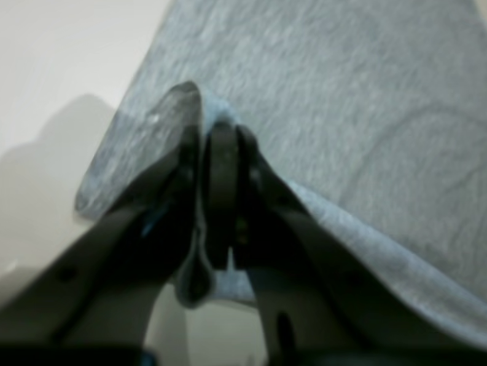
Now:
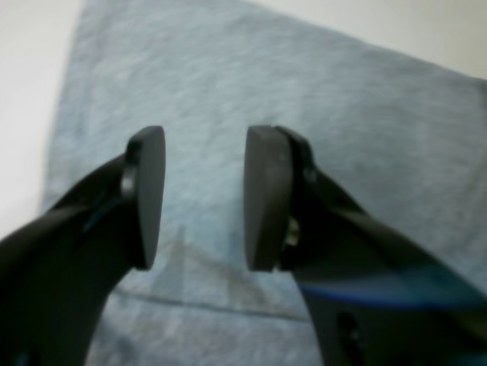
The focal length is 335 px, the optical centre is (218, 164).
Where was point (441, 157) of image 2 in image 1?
[376, 212]
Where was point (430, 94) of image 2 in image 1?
[383, 138]
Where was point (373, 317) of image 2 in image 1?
on the gripper
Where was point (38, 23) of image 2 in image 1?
out of view
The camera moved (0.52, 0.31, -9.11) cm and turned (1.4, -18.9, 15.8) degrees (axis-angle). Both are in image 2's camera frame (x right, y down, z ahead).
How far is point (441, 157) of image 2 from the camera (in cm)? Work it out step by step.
Same point in image 1: (376, 212)
Lens distortion: small
With the camera's turn undone = (376, 212) rotated by (-1.4, 18.9, -15.8) degrees = (554, 159)
Disparity in x = 554 - 441 = 113 px
Pixels from centre = 554 - 218 = 336 px
Depth = (focal length · move right - pixels from centre · move ahead) / disparity = (335 · 0.52 - 336 · (-9.11)) / 113 = (174.2 - (-3060.96)) / 113 = 3235.16 / 113 = 28.6 cm
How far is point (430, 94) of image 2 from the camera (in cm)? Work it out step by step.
Same point in image 1: (383, 138)
Lens distortion: small
With the camera's turn undone = (383, 138) rotated by (-1.4, 18.9, -15.8) degrees = (534, 67)
Disparity in x = 534 - 430 = 104 px
Pixels from centre = 534 - 218 = 316 px
Depth = (focal length · move right - pixels from centre · move ahead) / disparity = (335 · 0.52 - 316 · (-9.11)) / 104 = (174.2 - (-2878.76)) / 104 = 3052.96 / 104 = 29.4 cm
